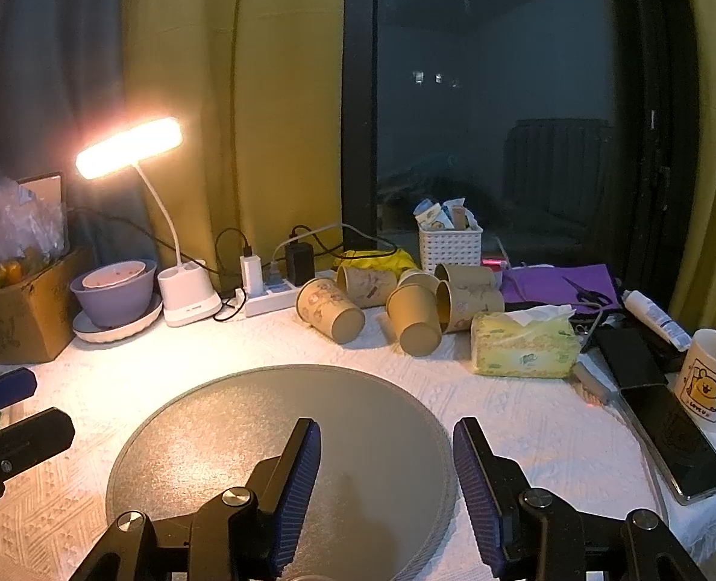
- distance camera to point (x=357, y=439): 312 mm
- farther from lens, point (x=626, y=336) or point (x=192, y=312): Point (x=192, y=312)
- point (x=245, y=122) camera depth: 547 mm
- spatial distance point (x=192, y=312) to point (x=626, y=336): 641 mm
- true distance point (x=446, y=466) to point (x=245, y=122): 564 mm
